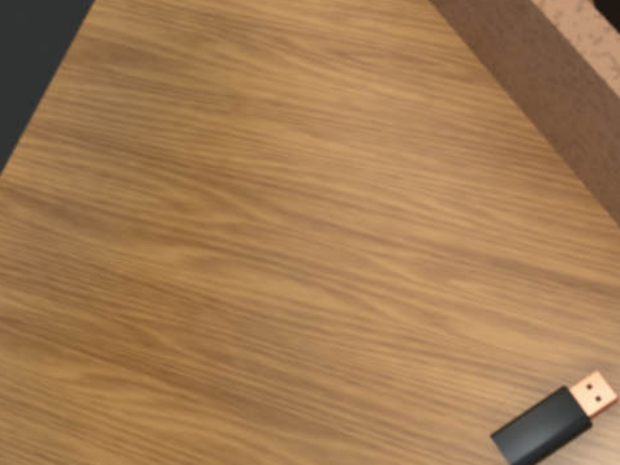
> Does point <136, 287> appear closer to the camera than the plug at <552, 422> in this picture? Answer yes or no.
No
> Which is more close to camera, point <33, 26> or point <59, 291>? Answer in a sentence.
Measured from the camera, the closer of point <33, 26> and point <59, 291> is point <59, 291>.
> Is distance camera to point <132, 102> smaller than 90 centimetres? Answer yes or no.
Yes
